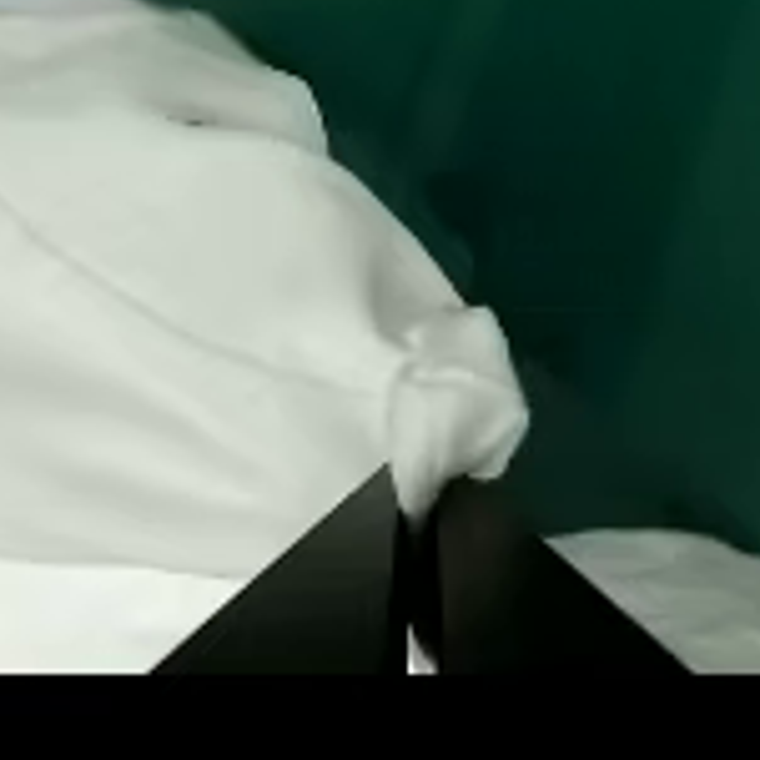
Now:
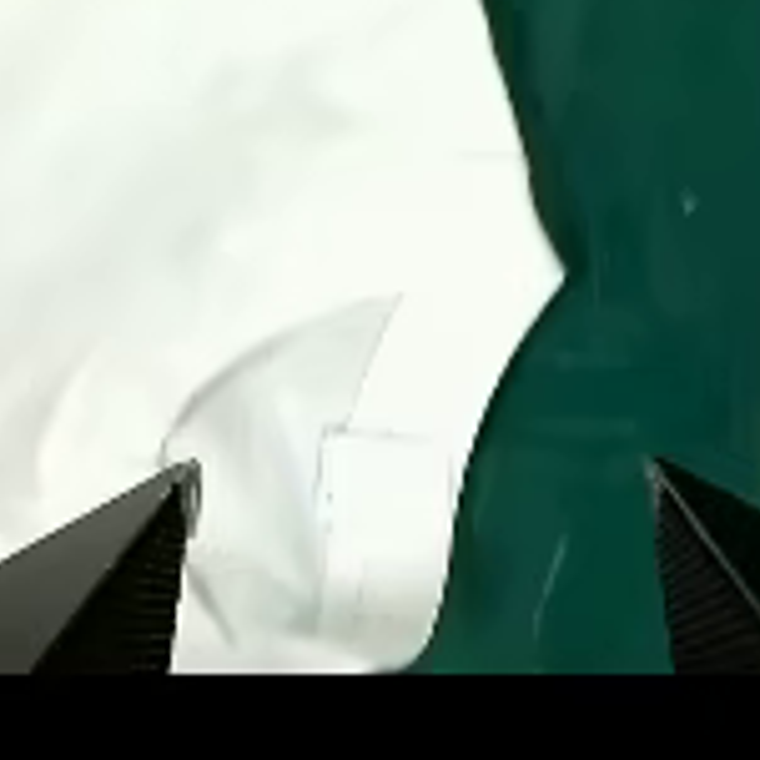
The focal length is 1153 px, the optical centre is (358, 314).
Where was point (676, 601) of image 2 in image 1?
on the gripper
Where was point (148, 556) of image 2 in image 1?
on the gripper
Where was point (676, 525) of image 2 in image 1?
on the gripper
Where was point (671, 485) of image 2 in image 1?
on the gripper
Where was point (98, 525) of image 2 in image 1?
on the gripper
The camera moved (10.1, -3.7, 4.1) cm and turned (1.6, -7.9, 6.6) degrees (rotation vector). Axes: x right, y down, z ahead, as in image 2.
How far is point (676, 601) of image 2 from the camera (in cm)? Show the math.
Same point in image 1: it moves with the camera, so can't triangulate
Estimated depth ≈ 15.3 cm
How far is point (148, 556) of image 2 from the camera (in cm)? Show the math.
Same point in image 1: it moves with the camera, so can't triangulate
Estimated depth ≈ 14.4 cm
